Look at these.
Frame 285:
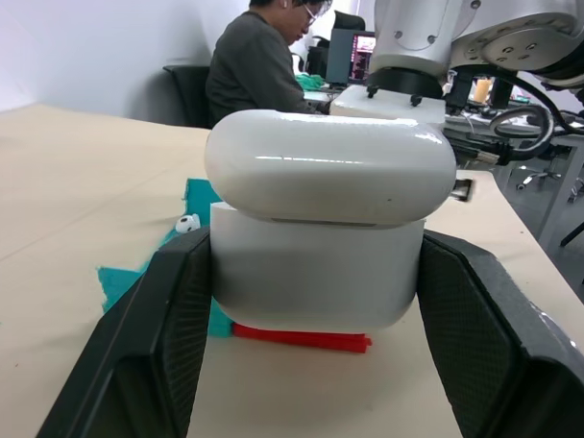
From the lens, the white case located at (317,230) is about 8 cm away.
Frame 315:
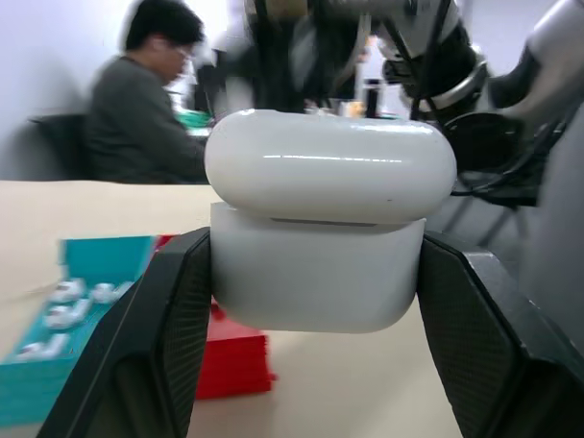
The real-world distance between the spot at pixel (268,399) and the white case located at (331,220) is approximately 17 cm.
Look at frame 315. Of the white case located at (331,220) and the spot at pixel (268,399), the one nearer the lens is the white case located at (331,220).
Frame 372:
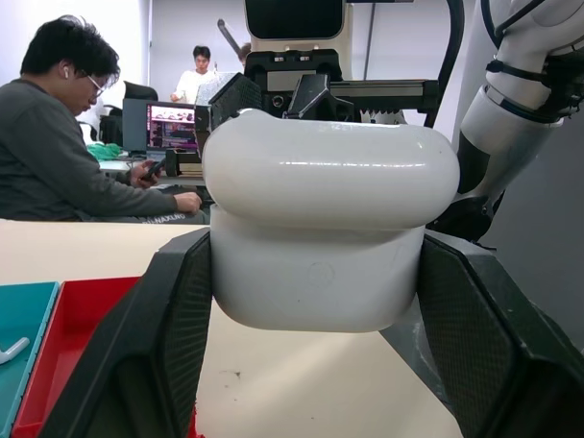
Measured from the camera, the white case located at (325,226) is 8 cm away.
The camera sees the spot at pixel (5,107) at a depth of 86 cm.
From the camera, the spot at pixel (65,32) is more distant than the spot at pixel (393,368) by 67 cm.
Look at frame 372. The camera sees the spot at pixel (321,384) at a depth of 28 cm.
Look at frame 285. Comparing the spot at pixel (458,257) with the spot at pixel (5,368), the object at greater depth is the spot at pixel (5,368).
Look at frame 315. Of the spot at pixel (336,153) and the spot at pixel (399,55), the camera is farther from the spot at pixel (399,55).
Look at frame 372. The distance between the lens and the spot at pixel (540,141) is 31 cm.
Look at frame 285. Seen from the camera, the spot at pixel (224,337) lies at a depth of 22 cm.
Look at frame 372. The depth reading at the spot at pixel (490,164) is 32 cm.
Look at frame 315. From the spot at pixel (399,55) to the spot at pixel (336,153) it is 26 cm.
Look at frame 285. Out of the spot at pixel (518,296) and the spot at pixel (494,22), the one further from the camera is the spot at pixel (494,22).
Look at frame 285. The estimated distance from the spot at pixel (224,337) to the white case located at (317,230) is 16 cm.
